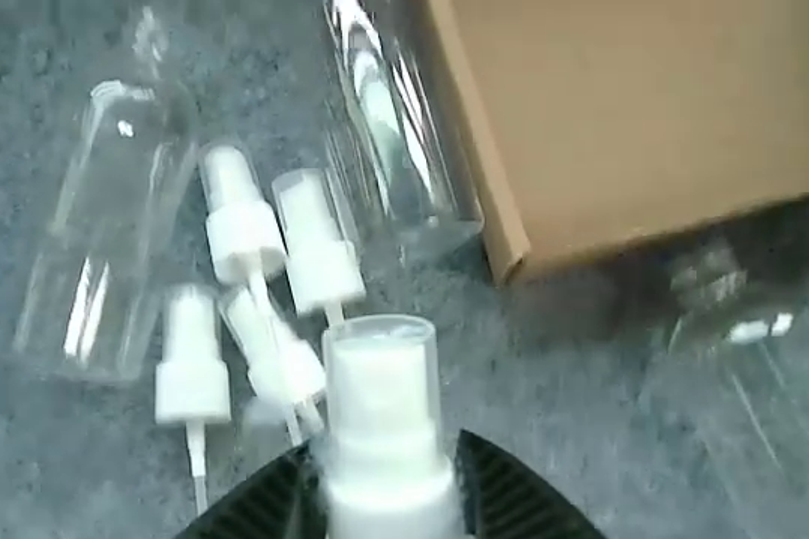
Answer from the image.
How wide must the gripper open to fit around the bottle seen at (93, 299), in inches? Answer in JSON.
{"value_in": 1.6}
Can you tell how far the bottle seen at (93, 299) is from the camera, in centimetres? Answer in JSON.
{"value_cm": 22.8}
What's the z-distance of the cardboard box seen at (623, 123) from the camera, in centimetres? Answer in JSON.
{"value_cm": 21.9}
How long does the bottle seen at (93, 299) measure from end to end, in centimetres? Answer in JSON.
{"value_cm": 12.2}
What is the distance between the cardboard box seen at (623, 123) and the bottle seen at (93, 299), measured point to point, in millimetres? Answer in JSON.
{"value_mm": 183}
